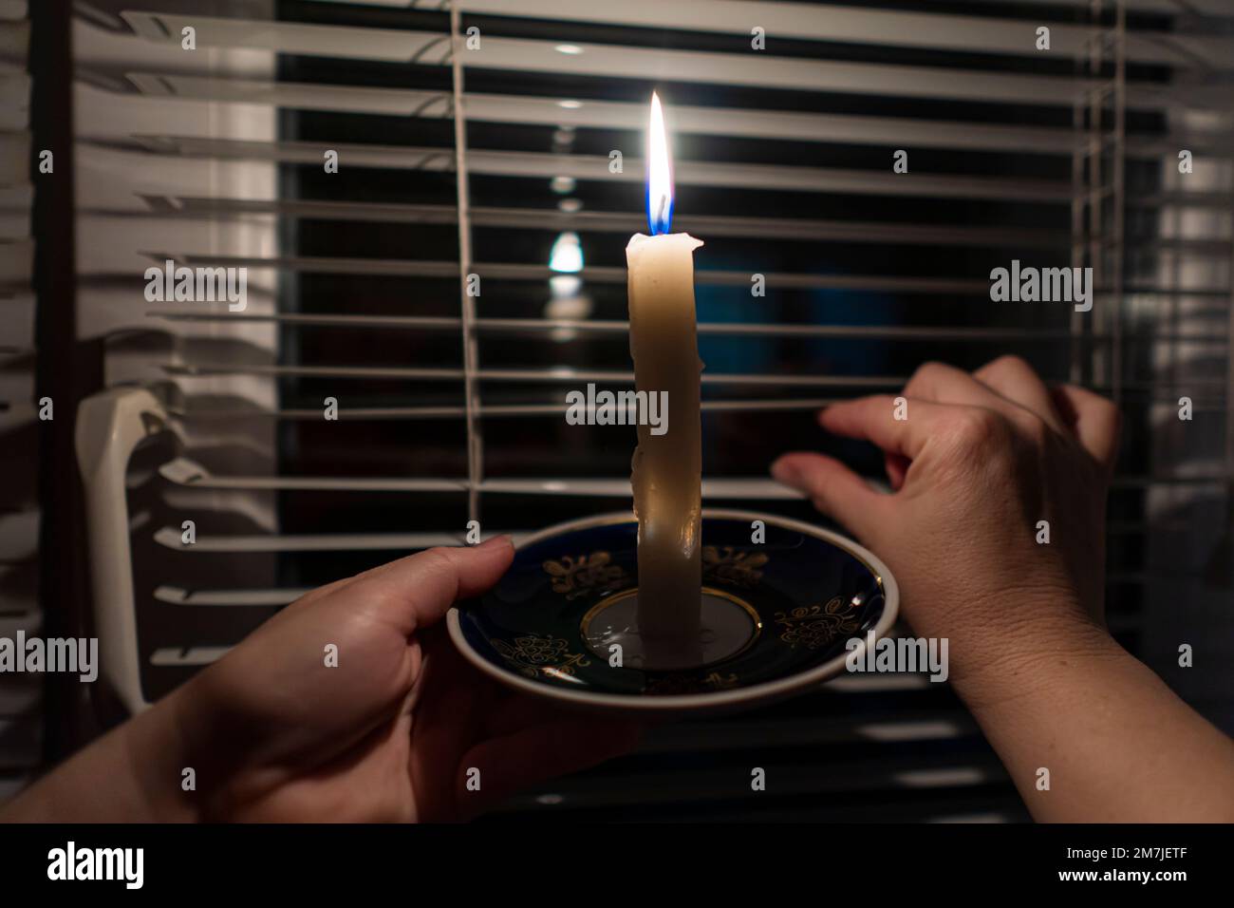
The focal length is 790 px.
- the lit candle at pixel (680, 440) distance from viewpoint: 24 centimetres
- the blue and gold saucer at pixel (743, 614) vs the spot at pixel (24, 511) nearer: The blue and gold saucer at pixel (743, 614)
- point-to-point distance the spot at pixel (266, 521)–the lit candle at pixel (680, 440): 25 centimetres
